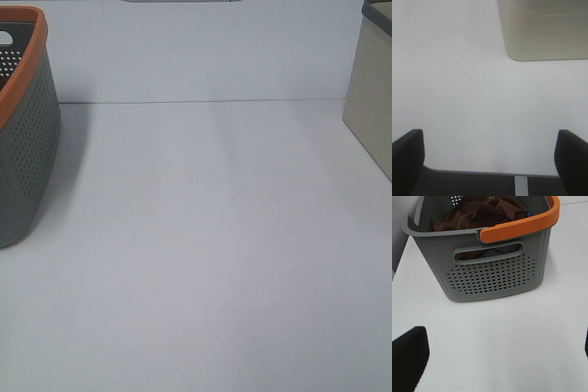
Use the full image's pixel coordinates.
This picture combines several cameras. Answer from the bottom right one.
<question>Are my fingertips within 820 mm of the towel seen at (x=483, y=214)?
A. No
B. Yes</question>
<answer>B.</answer>
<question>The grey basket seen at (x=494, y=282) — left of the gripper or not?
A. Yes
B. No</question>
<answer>A.</answer>
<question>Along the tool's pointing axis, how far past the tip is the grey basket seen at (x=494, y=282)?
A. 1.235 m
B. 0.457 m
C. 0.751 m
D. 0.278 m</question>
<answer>D.</answer>
